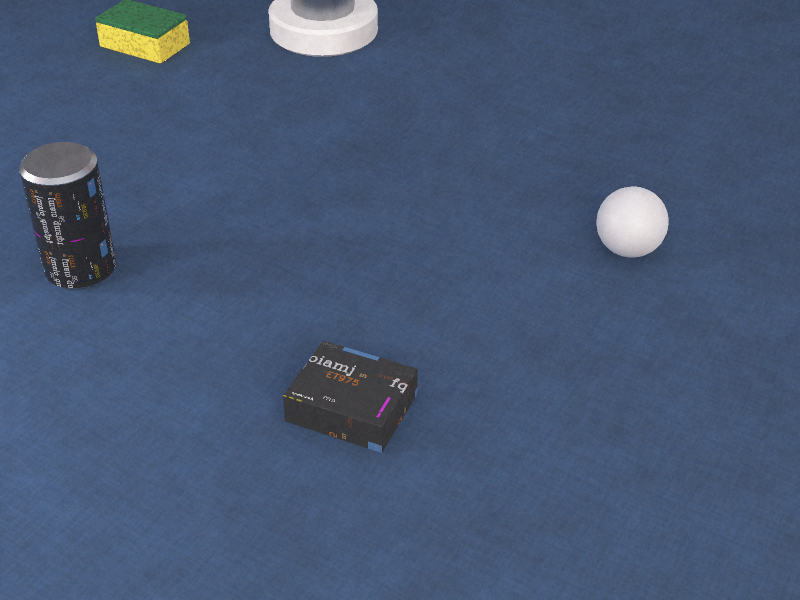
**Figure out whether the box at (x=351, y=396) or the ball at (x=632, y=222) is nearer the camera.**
Between the ball at (x=632, y=222) and the box at (x=351, y=396), the one that comes first in depth is the box.

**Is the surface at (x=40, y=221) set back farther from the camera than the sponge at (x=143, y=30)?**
No.

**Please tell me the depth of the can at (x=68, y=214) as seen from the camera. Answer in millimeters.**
The can at (x=68, y=214) lies at roughly 1000 mm from the camera.

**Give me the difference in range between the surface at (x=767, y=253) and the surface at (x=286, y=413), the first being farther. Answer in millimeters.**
The depth of the surface at (x=767, y=253) exceeds that of the surface at (x=286, y=413) by 185 mm.

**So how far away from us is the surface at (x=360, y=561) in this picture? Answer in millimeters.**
The scene depth at the surface at (x=360, y=561) is 825 mm.

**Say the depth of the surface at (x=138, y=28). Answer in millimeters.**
The camera sees the surface at (x=138, y=28) at a depth of 1371 mm.

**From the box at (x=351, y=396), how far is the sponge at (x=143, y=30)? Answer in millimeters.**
The direct distance between the box at (x=351, y=396) and the sponge at (x=143, y=30) works out to 660 mm.

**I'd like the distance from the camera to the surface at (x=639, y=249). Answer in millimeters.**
Relative to the camera, the surface at (x=639, y=249) sits at a depth of 1068 mm.

